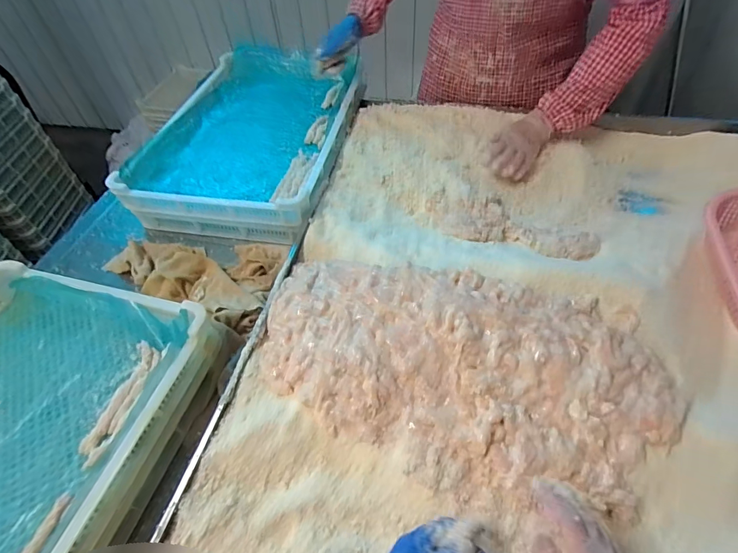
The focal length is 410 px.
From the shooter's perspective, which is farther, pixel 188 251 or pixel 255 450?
pixel 188 251

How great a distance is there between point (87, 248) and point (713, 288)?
1147 mm

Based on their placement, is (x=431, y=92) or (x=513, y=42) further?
(x=431, y=92)

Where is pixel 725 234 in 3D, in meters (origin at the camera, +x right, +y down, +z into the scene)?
(0.618, -0.072, 0.713)

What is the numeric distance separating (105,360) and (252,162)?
0.480 m

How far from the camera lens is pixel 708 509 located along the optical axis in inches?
18.85

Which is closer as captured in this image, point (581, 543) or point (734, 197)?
point (581, 543)

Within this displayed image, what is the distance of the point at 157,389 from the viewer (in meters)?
0.520

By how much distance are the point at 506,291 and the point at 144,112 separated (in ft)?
6.866

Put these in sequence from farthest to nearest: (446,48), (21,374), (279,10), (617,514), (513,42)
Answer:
(279,10) → (446,48) → (513,42) → (21,374) → (617,514)

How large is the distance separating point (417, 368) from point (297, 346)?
0.544 ft

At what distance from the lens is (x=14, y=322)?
0.646 meters

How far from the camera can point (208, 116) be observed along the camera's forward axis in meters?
1.008

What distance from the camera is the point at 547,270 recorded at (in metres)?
0.617

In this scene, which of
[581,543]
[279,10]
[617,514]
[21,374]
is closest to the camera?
[581,543]

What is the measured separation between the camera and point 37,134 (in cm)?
157.1

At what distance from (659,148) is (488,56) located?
0.426 metres

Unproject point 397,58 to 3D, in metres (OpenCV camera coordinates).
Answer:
(0.136, -1.058, 1.996)

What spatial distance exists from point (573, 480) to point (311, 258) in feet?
1.579

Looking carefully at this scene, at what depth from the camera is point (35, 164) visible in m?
1.594

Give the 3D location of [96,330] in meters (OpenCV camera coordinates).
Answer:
(-0.419, 0.083, 0.633)

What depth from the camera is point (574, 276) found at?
2.015ft

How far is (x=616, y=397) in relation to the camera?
514mm
